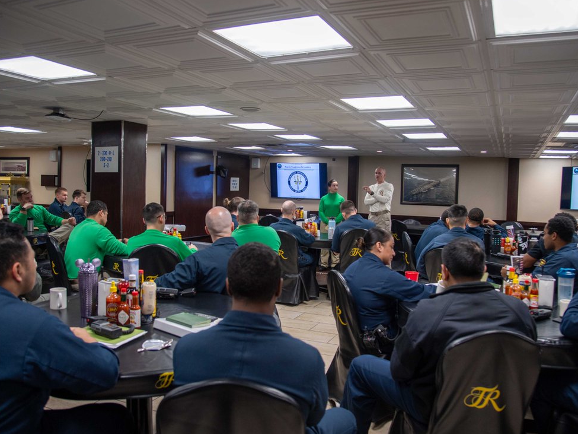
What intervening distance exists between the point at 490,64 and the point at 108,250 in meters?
3.43

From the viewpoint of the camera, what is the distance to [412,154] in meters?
10.7

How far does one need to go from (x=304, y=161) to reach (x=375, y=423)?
32.4 ft

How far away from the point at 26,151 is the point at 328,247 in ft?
35.4

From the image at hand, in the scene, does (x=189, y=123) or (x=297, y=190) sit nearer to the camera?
(x=189, y=123)

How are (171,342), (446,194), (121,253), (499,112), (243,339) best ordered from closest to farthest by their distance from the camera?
(243,339) → (171,342) → (121,253) → (499,112) → (446,194)

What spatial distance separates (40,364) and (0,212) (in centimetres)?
401

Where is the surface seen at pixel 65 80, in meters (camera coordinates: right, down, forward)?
(-2.04, -1.25, 4.04)

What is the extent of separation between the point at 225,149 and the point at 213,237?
8.26 metres

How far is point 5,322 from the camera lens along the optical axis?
135cm

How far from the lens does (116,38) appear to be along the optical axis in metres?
2.80

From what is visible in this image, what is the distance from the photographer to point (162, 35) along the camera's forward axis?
8.89ft

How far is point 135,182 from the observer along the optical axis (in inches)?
266

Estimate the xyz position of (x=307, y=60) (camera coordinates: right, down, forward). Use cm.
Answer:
(13, -111, 315)

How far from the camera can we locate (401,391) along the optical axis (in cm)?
209

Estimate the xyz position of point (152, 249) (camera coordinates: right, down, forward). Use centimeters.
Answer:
(-102, 24, 332)

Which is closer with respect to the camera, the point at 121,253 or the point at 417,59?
the point at 417,59

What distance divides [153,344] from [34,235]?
4745 mm

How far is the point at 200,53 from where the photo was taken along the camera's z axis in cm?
308

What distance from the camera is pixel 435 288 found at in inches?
111

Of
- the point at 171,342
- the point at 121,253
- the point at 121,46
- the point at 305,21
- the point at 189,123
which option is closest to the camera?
the point at 171,342

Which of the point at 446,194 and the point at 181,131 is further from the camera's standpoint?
the point at 446,194

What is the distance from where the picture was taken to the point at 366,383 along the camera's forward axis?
2.30 meters
